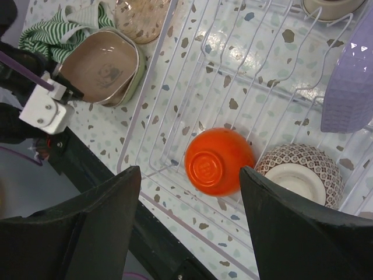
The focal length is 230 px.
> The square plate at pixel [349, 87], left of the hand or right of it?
right
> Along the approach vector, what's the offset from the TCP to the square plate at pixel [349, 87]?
74 mm
